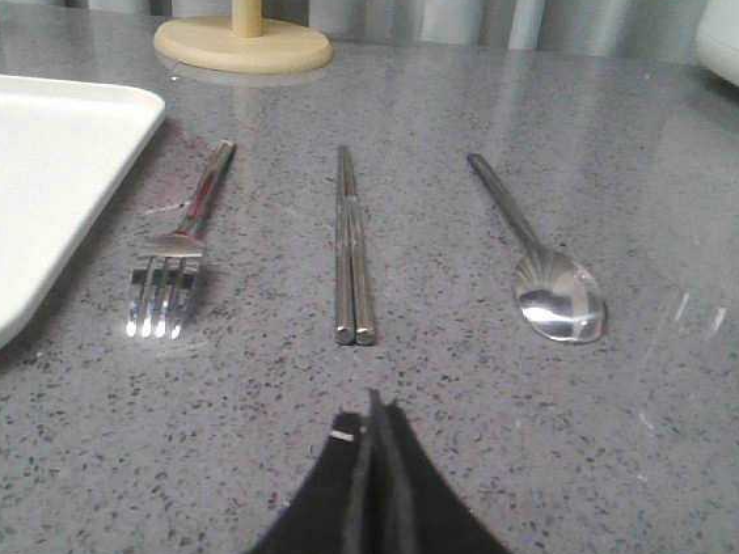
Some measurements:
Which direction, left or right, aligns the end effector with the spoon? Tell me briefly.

Right, as far as I can tell.

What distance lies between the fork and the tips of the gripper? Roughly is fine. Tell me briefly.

Something like 160 millimeters.

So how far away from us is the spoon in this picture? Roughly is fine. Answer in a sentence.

The spoon sits about 291 millimeters away.

